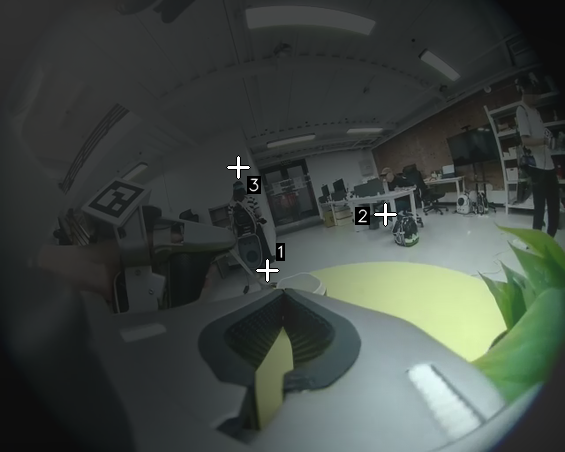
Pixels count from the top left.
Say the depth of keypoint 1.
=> 1.96 meters
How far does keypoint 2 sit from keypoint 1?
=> 2.34 meters
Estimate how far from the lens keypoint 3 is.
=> 2.36 meters
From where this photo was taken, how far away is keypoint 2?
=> 2.16 meters
